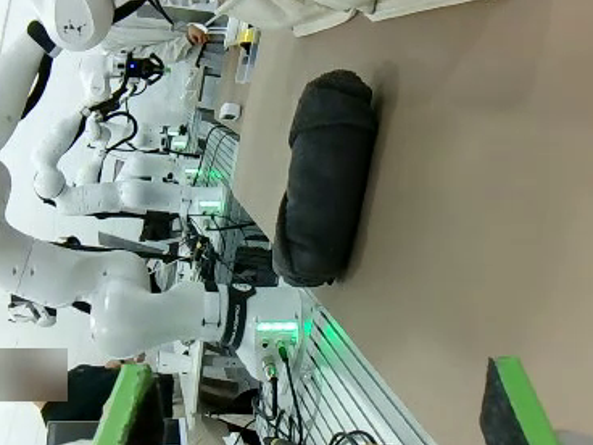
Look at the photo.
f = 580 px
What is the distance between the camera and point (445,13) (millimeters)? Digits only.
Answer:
460
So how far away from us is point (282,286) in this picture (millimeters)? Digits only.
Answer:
1155
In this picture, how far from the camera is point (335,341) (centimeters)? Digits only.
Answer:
96
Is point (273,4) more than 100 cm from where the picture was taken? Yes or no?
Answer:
No
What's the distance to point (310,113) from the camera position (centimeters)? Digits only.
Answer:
54
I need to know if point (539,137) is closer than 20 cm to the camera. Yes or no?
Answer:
No
